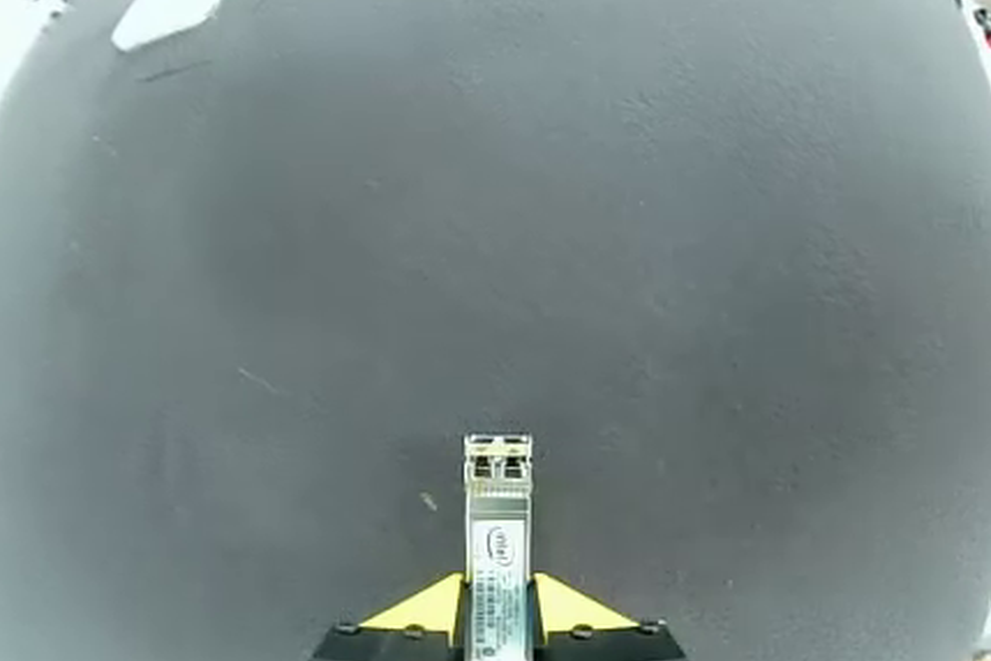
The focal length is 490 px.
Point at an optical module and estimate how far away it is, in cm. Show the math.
Pixel: (497, 528)
Edge pixels: (467, 555), (530, 555)
Size in pixels = 530 - 467 = 63 px
Physical size ≈ 1.4 cm
Depth = focal length × physical size / size in pixels = 490 × 1.4 / 63 = 10.9 cm
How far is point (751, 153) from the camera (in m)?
0.111
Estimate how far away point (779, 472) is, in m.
0.106
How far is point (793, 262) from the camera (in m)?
0.108
